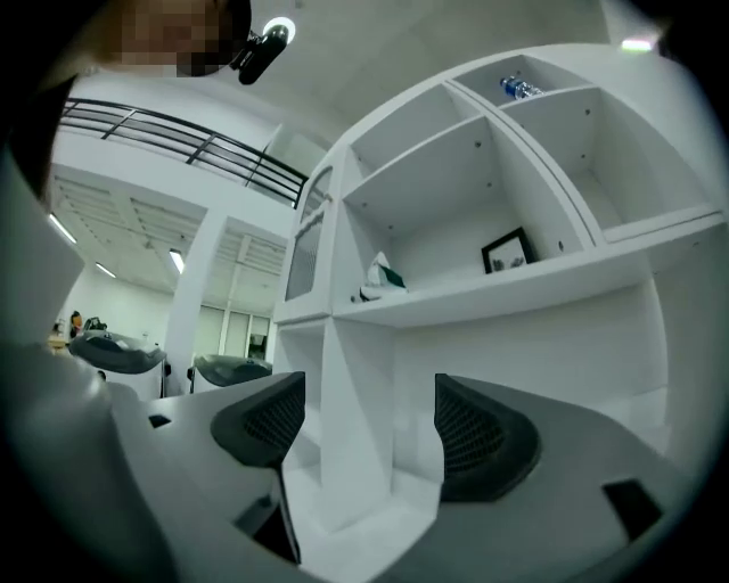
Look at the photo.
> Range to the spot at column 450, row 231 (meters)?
The depth is 0.454 meters.
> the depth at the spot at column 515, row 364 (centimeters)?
30.4 centimeters.
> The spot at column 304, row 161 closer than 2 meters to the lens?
No.
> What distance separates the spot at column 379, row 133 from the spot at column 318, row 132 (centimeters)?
About 316.1 centimeters, straight-line.
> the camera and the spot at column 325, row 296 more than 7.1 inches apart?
Yes.
